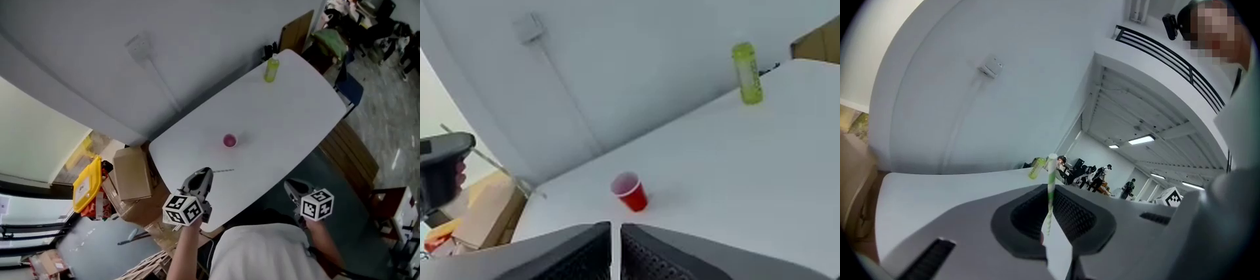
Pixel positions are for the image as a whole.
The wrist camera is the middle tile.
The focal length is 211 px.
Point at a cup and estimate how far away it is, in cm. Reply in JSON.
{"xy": [629, 193], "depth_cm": 41.5}
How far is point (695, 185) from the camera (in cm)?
44.1
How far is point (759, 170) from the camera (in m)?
0.39
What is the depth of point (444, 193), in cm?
25.2
